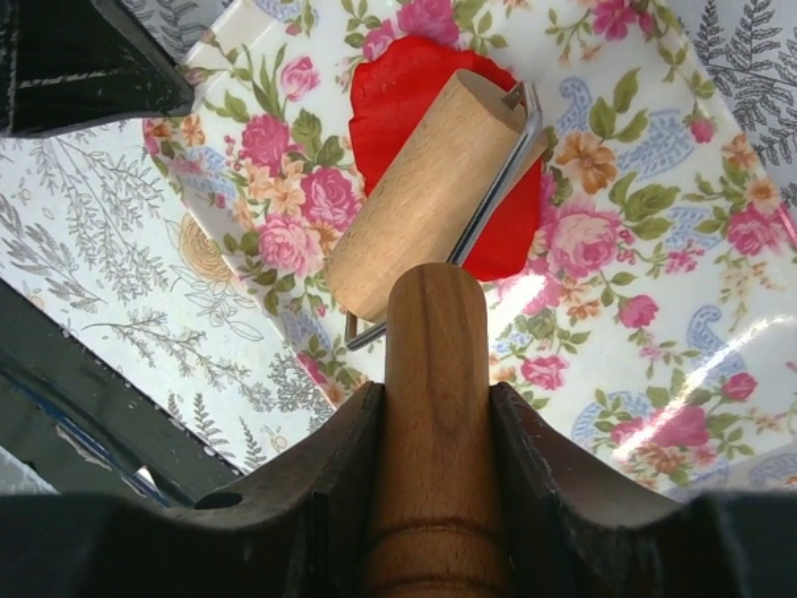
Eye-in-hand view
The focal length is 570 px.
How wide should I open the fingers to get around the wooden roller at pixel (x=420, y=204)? 34 millimetres, roughly.
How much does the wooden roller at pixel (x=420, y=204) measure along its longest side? Estimated 97 millimetres.
